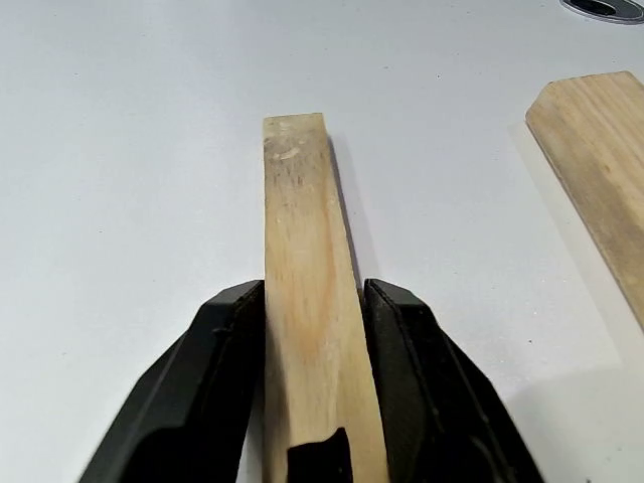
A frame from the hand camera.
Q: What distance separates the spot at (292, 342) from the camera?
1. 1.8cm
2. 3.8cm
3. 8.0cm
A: 3. 8.0cm
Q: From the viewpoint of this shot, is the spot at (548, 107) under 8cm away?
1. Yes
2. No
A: 2. No
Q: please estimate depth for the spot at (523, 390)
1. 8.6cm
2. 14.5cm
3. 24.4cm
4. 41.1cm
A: 1. 8.6cm
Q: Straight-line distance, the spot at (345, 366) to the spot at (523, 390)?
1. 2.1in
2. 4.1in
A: 1. 2.1in
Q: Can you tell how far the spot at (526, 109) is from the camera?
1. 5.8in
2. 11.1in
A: 1. 5.8in
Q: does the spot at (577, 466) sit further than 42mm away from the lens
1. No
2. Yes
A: 2. Yes
